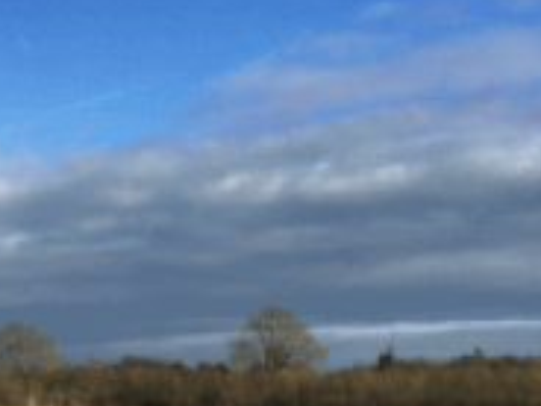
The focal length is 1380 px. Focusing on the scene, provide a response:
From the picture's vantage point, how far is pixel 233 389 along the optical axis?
78283mm

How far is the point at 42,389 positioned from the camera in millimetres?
76808

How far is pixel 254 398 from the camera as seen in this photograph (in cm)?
7694

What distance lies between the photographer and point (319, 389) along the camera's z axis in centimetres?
7792
